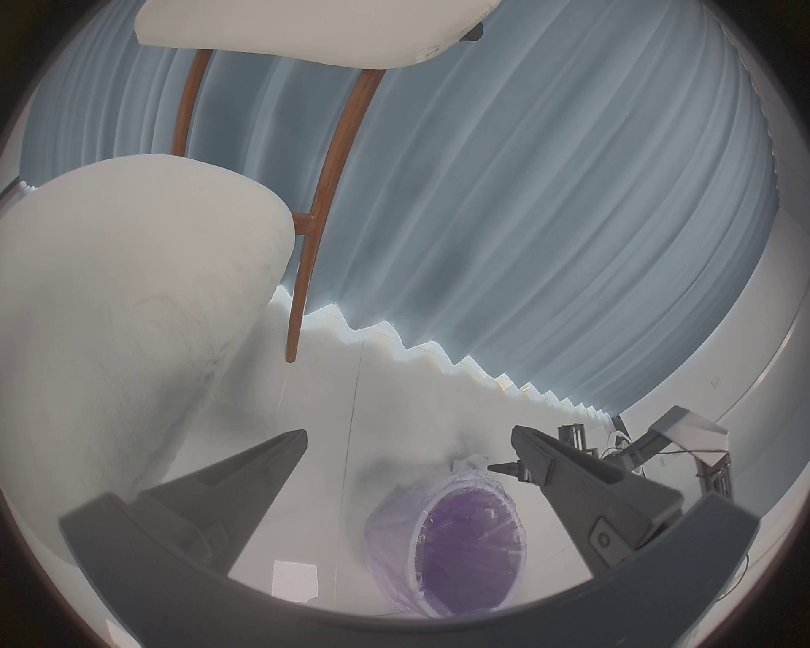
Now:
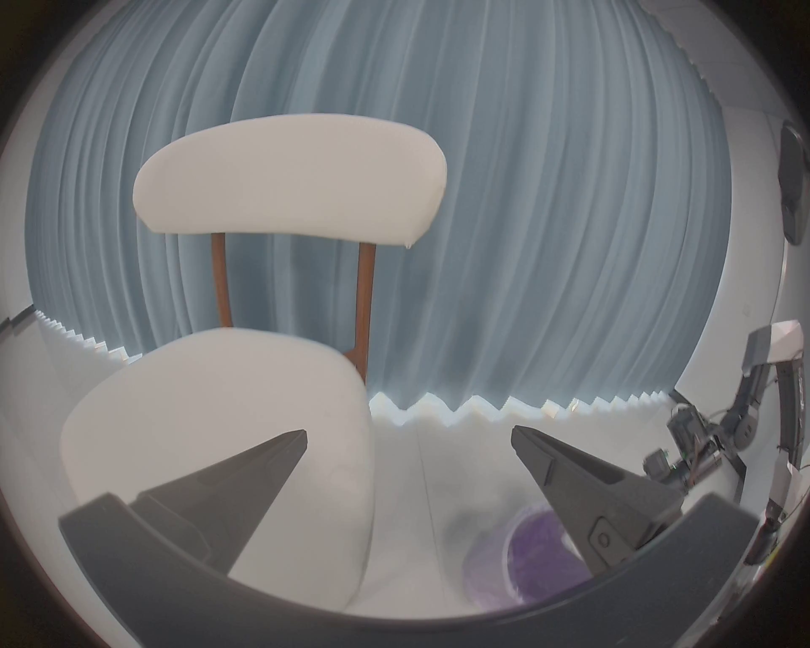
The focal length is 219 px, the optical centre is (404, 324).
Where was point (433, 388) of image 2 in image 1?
[392, 316]
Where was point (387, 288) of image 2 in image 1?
[377, 177]
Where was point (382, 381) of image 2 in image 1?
[339, 290]
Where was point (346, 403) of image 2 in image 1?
[247, 232]
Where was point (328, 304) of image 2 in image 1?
[302, 179]
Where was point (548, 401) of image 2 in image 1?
[505, 374]
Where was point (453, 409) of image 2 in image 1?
[407, 346]
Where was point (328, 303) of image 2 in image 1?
[303, 177]
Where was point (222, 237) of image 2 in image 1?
[207, 59]
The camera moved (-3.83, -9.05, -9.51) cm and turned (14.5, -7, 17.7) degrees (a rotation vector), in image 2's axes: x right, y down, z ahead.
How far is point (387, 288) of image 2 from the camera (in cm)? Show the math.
Same point in image 1: (377, 177)
Lens distortion: too large to triangulate
Depth ≈ 62.4 cm
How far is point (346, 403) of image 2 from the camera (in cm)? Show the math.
Same point in image 1: (247, 232)
Lens distortion: too large to triangulate
Depth ≈ 25.0 cm
